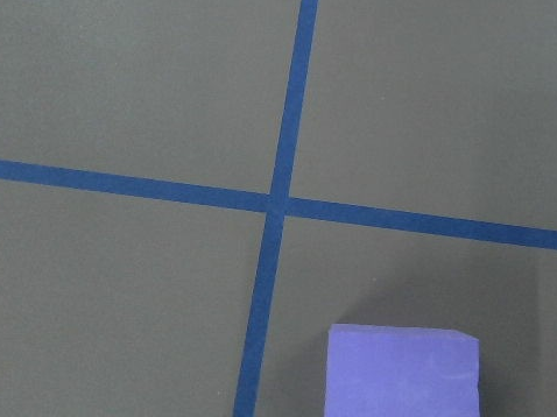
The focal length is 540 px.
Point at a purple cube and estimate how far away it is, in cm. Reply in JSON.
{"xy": [385, 370], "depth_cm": 21.0}
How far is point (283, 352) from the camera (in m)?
0.269
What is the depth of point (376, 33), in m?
0.314
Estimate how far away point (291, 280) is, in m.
0.278
